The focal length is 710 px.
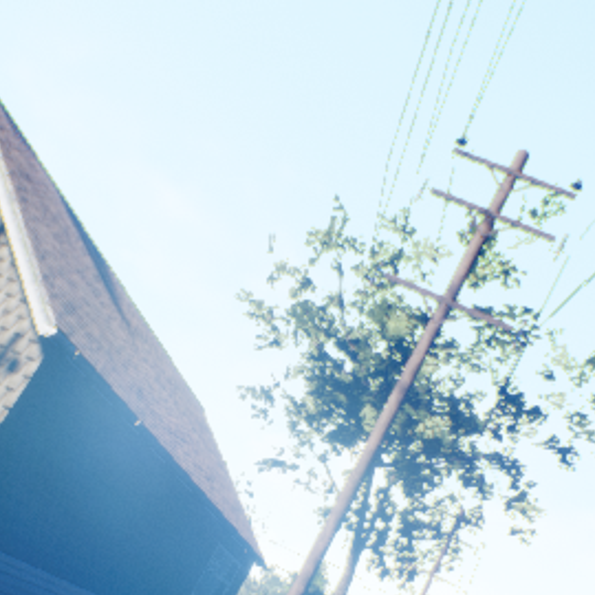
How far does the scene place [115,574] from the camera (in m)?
15.0

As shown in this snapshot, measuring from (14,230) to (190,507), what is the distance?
872 cm

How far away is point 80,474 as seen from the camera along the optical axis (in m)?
12.8

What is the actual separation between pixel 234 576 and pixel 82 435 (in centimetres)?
1190

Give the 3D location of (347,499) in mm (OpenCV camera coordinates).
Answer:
(692, 2852, 9539)

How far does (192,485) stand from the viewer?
53.6 feet

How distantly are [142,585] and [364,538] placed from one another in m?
17.7

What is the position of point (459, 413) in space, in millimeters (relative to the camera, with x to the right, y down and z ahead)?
(6808, 5122, 30012)

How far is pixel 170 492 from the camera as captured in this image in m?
16.3

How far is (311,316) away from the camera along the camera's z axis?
3192 cm

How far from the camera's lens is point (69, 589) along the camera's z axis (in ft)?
44.2

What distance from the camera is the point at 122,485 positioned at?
14272 millimetres

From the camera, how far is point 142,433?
1367 cm

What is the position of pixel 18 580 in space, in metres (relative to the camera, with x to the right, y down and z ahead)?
(-5.16, 5.21, 11.90)

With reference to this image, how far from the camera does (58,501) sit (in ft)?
40.7
